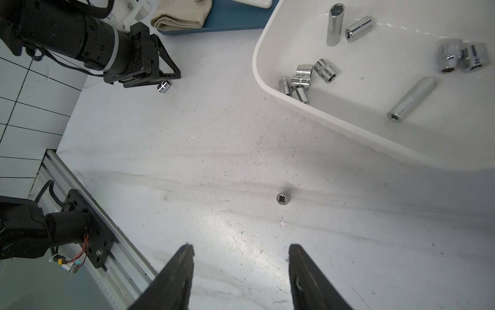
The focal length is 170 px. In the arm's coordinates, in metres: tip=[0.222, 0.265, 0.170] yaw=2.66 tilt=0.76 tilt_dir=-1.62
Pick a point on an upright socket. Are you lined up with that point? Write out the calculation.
Upright socket: pixel (283, 198)
Going straight down, the gripper lands at: (284, 219)
Error right in the image ~ 0.003 m
Error up in the image ~ 0.026 m
Image right, in the arm's axes = (cos(yaw), sin(yaw)) = (cos(2.66), sin(2.66)) = (-0.886, 0.463)
Image up, in the arm's axes = (-sin(yaw), cos(yaw)) = (-0.463, -0.886)
Move = error right * image right + error up * image up = 0.003 * (-0.886, 0.463) + 0.026 * (-0.463, -0.886) = (-0.015, -0.022) m
Goal = tip + move = (0.222, 0.265) + (-0.015, -0.022) = (0.207, 0.243) m
Length of the move = sqrt((-0.015)**2 + (-0.022)**2) = 0.027 m
Lined up (within 0.02 m)? 0.027 >= 0.02, so no
